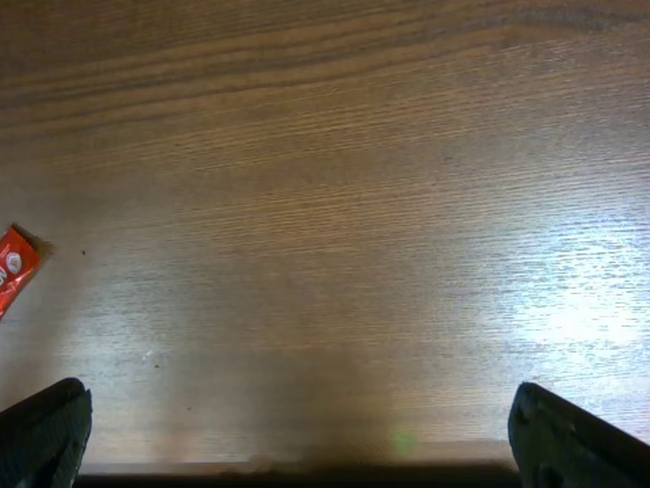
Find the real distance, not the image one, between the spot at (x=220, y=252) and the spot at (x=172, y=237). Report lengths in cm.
3.4
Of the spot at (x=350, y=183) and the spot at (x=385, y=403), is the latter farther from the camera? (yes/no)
Yes
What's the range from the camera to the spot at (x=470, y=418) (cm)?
33.5
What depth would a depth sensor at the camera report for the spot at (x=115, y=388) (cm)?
35.9
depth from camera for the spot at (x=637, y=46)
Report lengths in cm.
22.5
